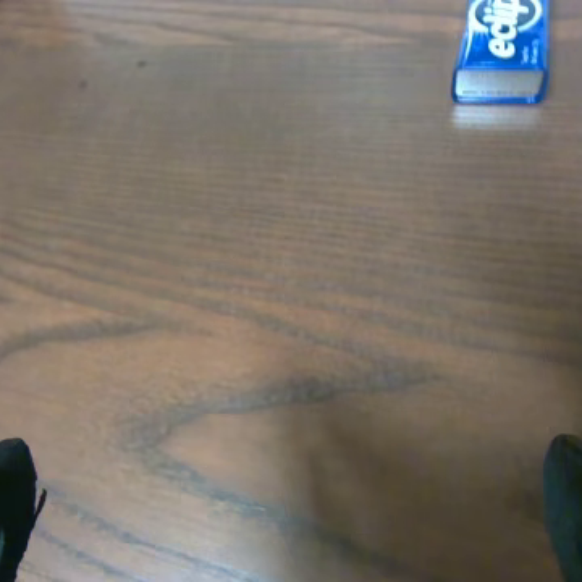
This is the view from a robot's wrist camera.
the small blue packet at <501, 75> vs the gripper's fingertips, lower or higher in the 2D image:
higher
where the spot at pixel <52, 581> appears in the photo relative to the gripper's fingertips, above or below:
below
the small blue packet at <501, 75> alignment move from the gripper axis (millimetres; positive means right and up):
+95, +62
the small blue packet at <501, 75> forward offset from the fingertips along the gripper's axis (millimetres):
173
